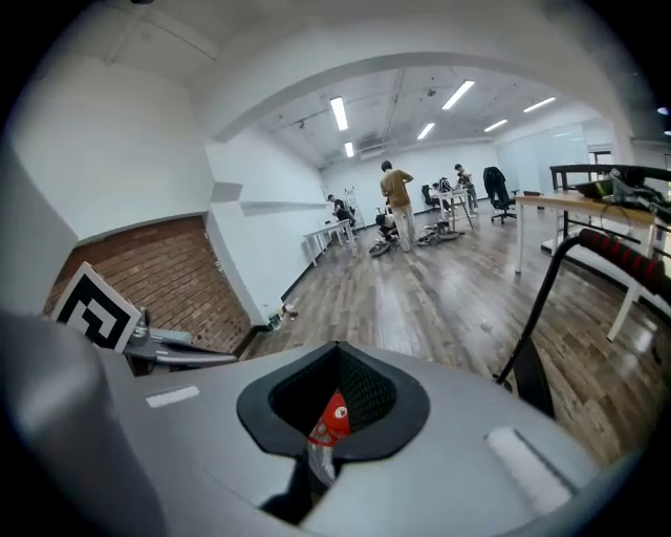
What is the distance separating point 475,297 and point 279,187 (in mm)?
3280

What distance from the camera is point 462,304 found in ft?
3.540

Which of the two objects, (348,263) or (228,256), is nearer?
(228,256)

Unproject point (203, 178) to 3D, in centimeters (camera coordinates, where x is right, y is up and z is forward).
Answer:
(-123.1, 77.7, 108.3)

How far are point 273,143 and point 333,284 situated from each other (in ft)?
10.344

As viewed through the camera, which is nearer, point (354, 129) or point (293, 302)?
point (293, 302)

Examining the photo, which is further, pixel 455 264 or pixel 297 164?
pixel 297 164

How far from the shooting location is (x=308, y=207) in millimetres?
4106

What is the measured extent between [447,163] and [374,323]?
22.415ft

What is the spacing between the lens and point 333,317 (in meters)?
1.536

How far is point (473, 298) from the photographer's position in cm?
108.0

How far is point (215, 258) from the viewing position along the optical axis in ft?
4.370

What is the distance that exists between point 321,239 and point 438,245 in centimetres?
309.2

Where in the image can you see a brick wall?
(177, 274)

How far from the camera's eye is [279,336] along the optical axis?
4.825 ft

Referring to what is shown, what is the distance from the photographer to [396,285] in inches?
67.20

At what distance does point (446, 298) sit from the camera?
4.027 ft

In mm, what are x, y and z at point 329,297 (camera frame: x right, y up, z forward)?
(-101, -434, 1963)
